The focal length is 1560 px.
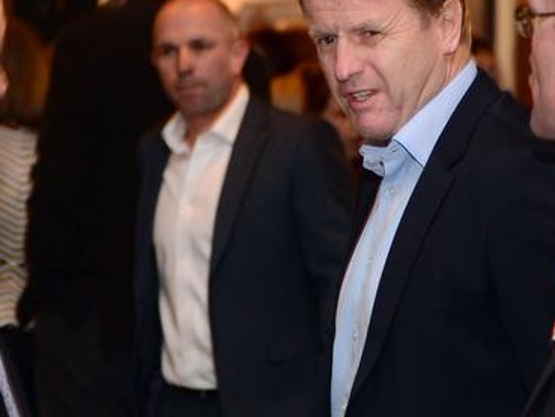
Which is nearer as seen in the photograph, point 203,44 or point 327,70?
point 327,70

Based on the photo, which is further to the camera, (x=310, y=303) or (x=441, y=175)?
(x=310, y=303)

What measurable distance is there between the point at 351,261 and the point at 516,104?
0.36 m

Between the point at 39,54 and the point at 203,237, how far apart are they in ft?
3.76

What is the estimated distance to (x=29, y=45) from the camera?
4714 millimetres

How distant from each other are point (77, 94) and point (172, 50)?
483 mm

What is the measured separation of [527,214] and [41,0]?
21.5 ft

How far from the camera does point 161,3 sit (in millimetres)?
4691

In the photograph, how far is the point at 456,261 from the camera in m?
2.25

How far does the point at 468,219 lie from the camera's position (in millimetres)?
2272

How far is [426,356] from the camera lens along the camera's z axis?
2258 mm

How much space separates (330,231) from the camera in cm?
376

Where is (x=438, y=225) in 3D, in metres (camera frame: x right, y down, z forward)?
(0.24, 0.02, 2.29)

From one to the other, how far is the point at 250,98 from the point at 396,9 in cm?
170

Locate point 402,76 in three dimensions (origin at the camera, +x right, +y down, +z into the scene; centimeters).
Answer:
(19, -20, 239)

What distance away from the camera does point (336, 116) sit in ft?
17.7

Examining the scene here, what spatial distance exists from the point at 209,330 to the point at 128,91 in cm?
101

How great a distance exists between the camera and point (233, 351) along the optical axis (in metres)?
3.78

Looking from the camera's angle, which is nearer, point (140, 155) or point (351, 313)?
point (351, 313)

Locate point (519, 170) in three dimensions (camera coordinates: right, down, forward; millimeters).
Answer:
(355, -55, 2290)

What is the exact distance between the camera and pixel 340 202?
3.81 meters
